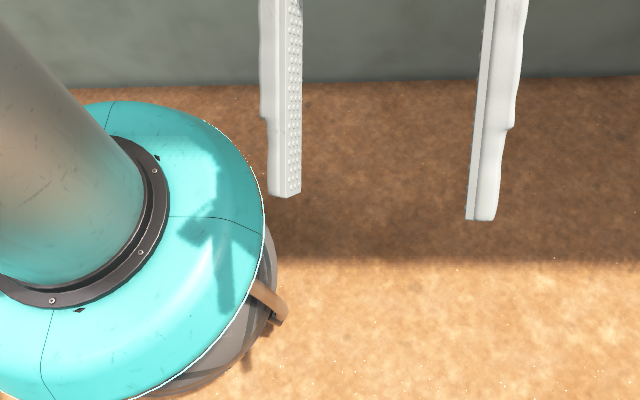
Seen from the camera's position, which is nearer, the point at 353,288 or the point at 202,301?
the point at 202,301

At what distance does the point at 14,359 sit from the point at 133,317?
113 mm

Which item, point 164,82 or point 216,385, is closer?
point 216,385

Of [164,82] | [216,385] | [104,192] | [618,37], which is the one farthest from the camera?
[164,82]

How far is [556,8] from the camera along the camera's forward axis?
2.643 ft

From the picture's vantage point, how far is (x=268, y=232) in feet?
2.17

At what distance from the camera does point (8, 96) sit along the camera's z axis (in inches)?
10.55

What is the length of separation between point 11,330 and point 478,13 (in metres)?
0.85

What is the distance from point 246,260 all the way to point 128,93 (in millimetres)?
752

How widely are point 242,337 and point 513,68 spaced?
515 millimetres

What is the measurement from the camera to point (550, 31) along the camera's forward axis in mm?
855

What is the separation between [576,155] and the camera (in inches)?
34.97

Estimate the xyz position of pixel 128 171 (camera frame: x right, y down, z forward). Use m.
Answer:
(-0.180, -0.027, 0.416)

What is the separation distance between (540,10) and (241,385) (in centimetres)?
85.7

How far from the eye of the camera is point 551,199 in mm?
853

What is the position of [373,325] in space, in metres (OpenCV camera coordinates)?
(0.094, 0.221, 0.779)

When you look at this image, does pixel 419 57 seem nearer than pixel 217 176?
No

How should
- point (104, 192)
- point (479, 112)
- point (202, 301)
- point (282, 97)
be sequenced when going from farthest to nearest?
point (202, 301)
point (104, 192)
point (282, 97)
point (479, 112)

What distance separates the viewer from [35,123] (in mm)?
291

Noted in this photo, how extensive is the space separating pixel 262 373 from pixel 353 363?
157 mm

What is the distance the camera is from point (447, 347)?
2.475 feet

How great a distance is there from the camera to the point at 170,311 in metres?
0.42

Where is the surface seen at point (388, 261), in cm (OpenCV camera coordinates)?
(12.8, 11.5, 82.5)
